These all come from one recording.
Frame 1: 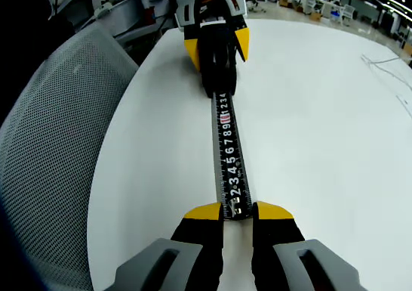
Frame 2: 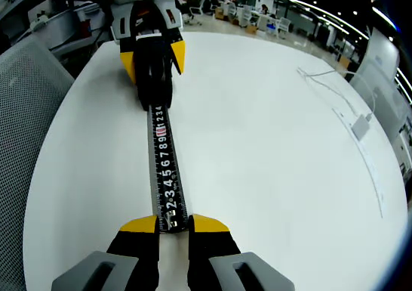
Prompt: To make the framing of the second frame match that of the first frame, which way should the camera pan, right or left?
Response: left

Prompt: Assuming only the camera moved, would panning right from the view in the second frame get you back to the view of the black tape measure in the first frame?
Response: no

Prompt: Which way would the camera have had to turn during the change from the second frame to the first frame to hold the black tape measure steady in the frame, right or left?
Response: right

